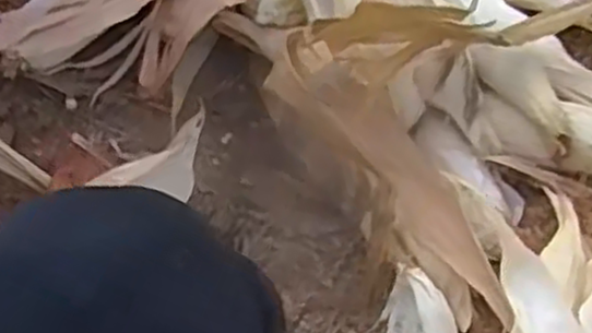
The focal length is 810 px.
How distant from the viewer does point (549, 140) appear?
678 mm

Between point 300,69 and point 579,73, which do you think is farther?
point 579,73

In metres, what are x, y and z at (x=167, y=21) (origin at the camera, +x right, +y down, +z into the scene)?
(-0.120, -0.136, 0.758)

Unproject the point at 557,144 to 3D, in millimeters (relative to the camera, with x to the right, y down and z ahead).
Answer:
(214, -18, 675)

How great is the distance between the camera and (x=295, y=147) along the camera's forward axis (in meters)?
0.732

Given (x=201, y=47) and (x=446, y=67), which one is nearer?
(x=446, y=67)

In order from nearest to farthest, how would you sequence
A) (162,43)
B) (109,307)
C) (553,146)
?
(109,307), (553,146), (162,43)

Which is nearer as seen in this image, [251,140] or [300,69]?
[300,69]

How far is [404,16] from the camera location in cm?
65.2

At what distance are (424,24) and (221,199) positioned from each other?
0.798ft

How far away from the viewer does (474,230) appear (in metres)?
0.664

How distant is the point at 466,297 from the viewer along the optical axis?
2.151 ft

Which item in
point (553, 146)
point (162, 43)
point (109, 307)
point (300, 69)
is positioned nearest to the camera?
point (109, 307)

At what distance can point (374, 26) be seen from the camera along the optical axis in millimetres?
638

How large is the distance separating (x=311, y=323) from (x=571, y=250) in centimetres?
22.2

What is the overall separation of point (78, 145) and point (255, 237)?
18.0 cm

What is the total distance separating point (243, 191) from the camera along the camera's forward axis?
2.511ft

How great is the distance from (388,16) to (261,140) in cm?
21.5

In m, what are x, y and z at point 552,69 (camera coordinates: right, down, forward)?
(0.227, -0.086, 0.731)

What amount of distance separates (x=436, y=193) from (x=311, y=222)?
0.448 ft

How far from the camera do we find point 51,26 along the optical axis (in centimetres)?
67.5

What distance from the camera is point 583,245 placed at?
644 millimetres

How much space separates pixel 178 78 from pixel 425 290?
32.5 cm
